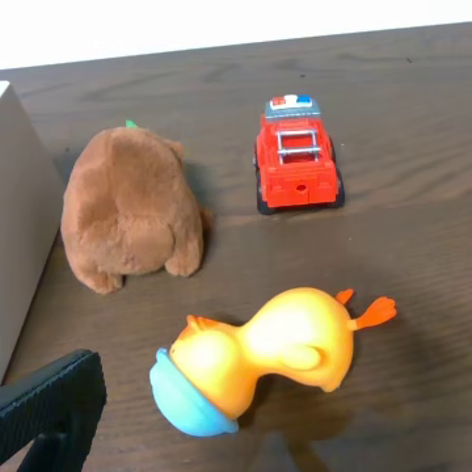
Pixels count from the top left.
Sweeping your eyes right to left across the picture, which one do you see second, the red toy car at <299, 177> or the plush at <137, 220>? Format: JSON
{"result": "the plush"}
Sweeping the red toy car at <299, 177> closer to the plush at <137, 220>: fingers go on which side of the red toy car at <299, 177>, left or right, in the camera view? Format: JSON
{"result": "right"}
